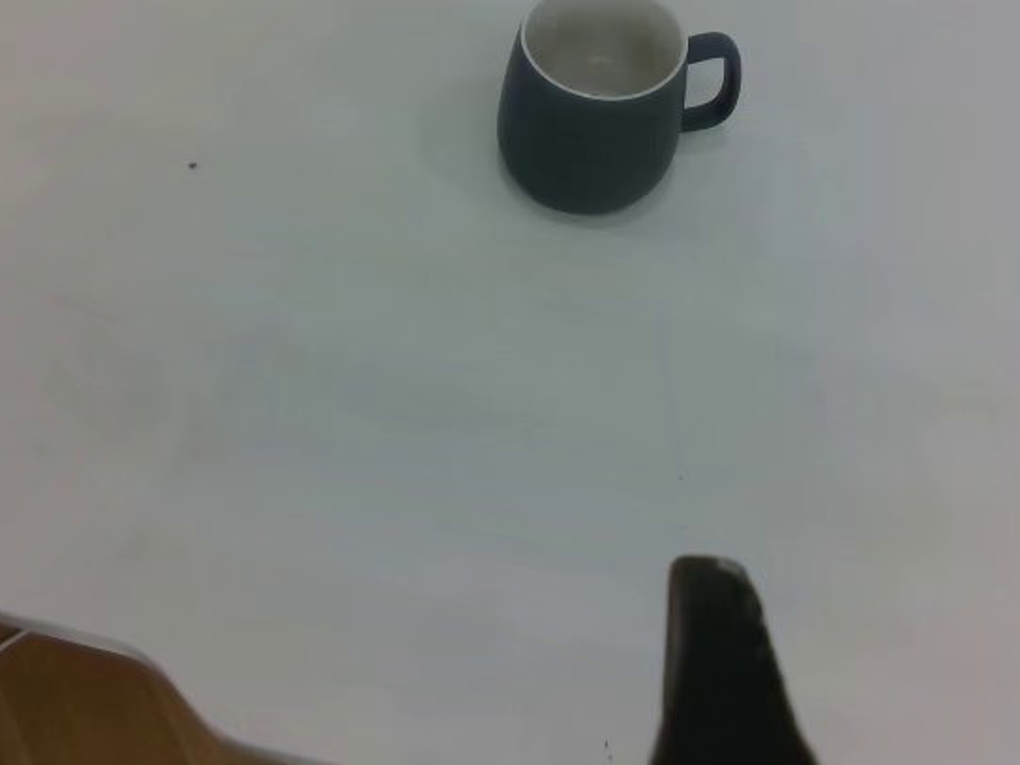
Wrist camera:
**Question:** Find the true width of the mug at pixel (595, 117). Roughly is fine. Answer in a sentence.
**Answer:** That'd be about 93 millimeters.

**Question:** please estimate depth for the mug at pixel (595, 117)
Roughly is fine. Answer in a sentence.
**Answer:** I'd say 517 millimeters.

